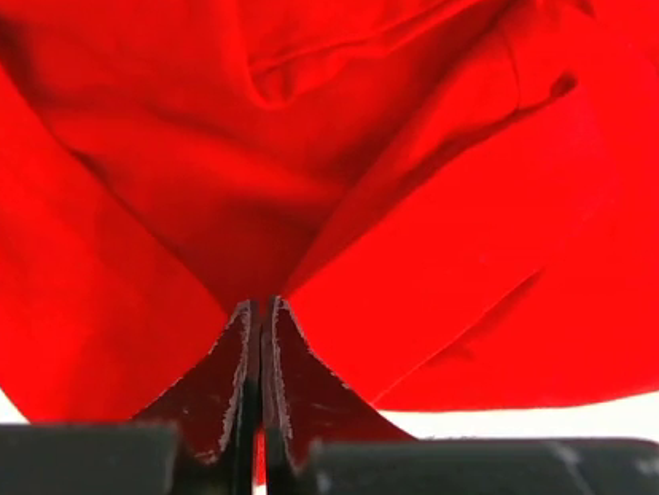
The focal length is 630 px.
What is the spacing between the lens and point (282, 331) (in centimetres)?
11.8

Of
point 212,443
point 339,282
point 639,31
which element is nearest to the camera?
point 212,443

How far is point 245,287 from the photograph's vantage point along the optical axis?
0.188 metres

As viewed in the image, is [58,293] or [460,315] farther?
[460,315]

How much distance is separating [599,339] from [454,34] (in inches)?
4.59

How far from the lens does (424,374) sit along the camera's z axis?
21.4 centimetres

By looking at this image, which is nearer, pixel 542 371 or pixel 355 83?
pixel 355 83

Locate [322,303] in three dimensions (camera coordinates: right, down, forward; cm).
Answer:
(-0.2, 1.6, 17.7)

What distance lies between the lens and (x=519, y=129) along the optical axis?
18.9 centimetres

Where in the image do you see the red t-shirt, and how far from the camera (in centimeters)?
(230,93), 16.6 centimeters

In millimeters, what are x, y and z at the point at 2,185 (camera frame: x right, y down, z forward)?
(-84, -16, 152)

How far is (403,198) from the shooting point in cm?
18.1

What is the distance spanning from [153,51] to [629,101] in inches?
5.82

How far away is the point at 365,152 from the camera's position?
7.54 inches

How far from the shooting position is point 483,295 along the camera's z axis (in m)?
0.192

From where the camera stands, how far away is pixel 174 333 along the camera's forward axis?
17.5cm

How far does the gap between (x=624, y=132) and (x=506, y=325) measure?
7.2 cm

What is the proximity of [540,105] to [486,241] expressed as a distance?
0.044 meters
